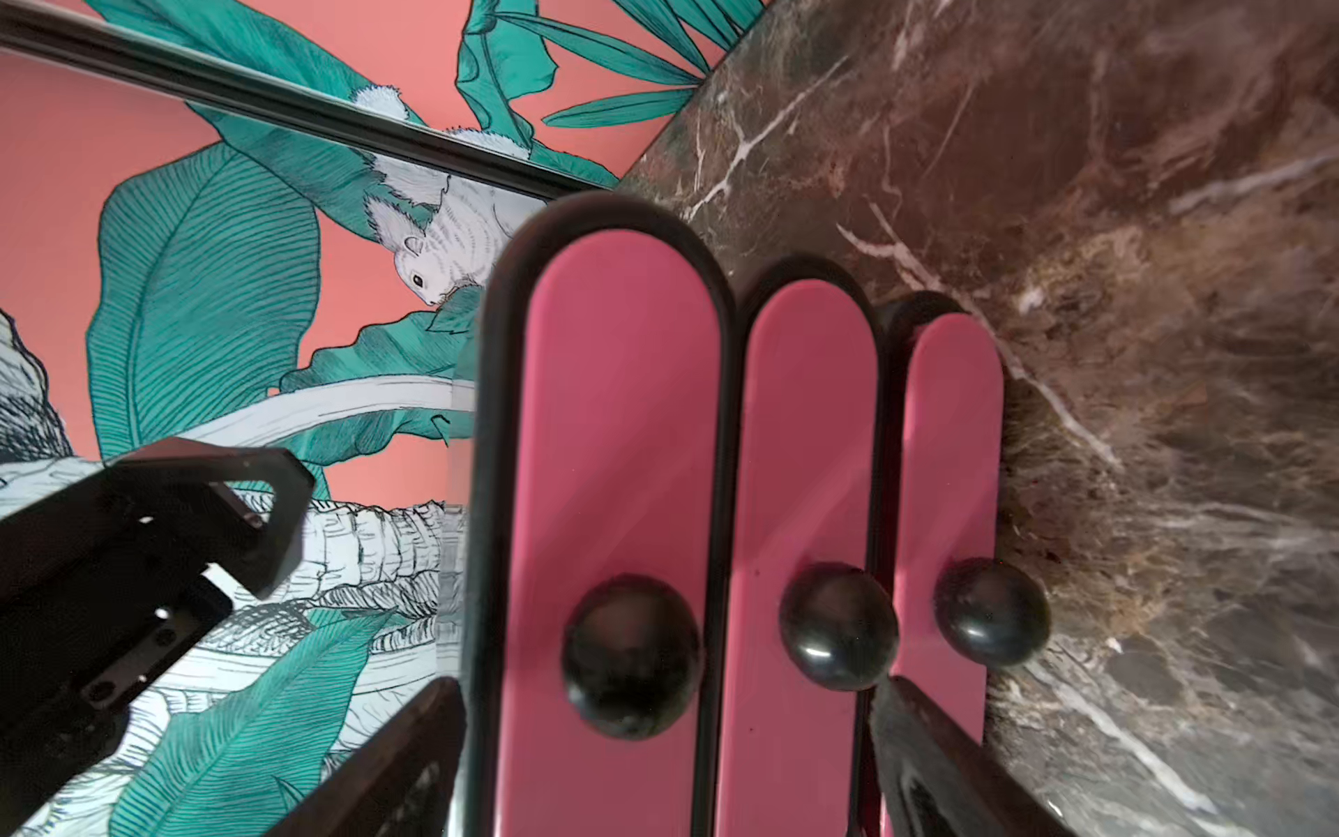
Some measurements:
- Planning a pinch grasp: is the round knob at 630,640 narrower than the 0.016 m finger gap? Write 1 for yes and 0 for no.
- 0
